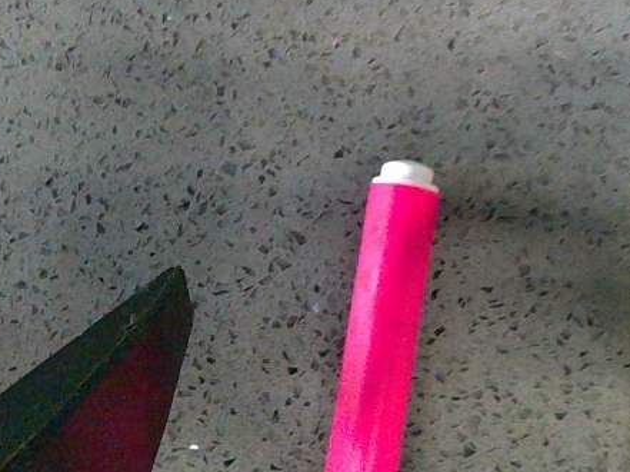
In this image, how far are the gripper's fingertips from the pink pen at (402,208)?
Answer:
0.9 in
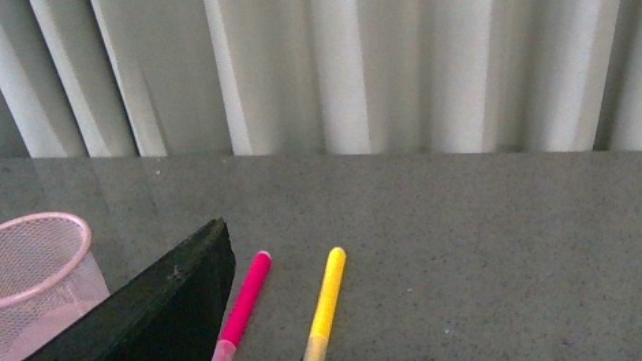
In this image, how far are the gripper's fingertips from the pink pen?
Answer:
14.8 in
